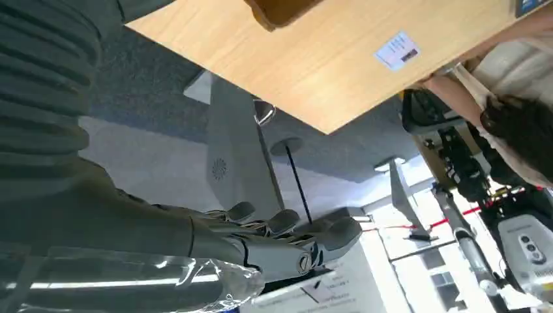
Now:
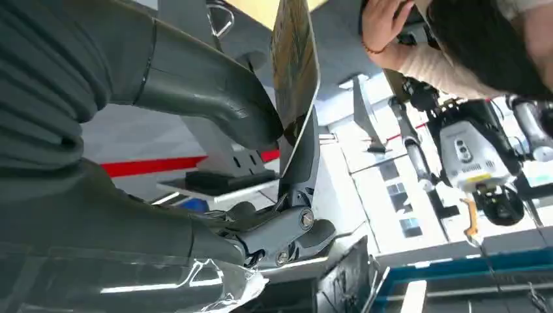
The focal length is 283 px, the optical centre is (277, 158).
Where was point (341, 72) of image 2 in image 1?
[377, 155]
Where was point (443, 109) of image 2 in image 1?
[497, 199]
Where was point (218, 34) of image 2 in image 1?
[259, 122]
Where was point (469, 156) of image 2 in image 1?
[541, 257]
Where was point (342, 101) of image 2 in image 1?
[378, 184]
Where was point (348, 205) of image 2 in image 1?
[390, 298]
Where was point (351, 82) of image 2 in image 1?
[387, 165]
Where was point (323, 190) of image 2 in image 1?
[362, 279]
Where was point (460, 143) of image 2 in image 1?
[525, 239]
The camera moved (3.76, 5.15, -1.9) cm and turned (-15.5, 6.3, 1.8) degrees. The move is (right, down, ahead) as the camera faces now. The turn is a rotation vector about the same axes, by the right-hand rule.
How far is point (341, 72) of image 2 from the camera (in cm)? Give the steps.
In image 1: (377, 155)
Lens distortion: small
Without the rotation = (377, 155) rotated by (15.5, -6.3, -1.8) degrees = (345, 75)
Shift in x = 345 - 341 = 4 px, too small to triangulate
Depth by eye ≈ 314.3 cm
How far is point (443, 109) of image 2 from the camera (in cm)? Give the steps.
In image 1: (497, 199)
Lens distortion: small
Without the rotation = (497, 199) rotated by (15.5, -6.3, -1.8) degrees = (451, 116)
Shift in x = 451 - 443 = 8 px, too small to triangulate
Depth by eye ≈ 173.6 cm
